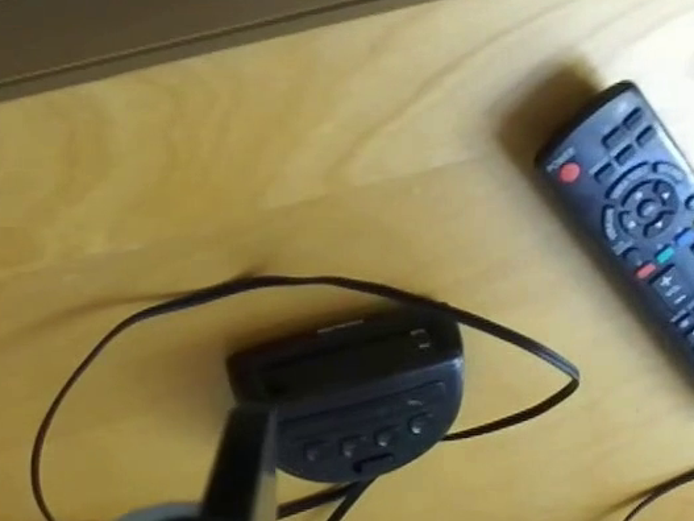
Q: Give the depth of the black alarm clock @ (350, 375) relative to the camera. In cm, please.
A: 39.7
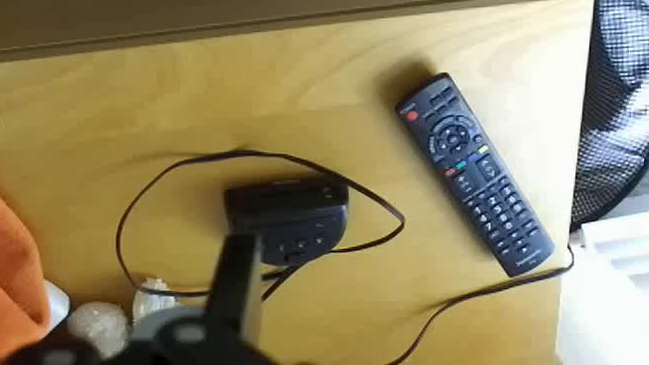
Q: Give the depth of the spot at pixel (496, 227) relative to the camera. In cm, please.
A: 63.0
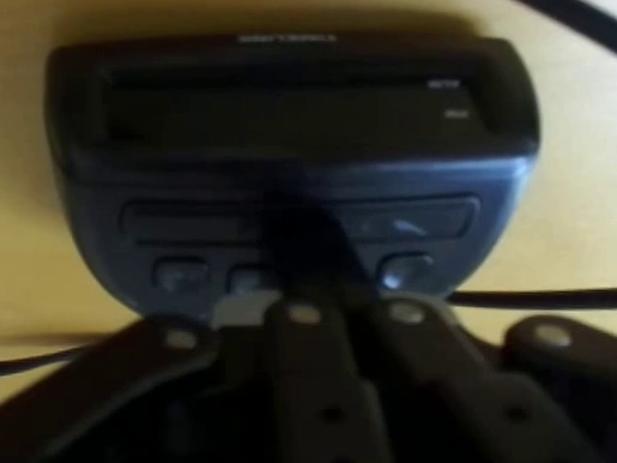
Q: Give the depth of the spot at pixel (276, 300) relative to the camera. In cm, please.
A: 13.2
